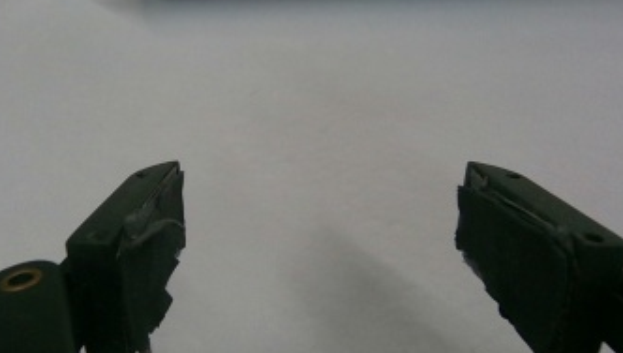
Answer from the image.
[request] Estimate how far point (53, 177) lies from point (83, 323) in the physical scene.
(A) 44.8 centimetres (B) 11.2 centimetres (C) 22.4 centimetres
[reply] (B)
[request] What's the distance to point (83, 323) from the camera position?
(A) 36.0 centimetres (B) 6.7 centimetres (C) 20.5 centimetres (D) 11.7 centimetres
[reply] (B)
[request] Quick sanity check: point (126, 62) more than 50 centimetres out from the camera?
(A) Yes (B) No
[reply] (B)
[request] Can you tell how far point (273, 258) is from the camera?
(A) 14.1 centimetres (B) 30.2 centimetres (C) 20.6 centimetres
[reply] (A)
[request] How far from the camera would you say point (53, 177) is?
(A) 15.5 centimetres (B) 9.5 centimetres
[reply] (A)
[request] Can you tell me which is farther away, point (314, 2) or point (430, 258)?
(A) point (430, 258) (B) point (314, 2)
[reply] (B)
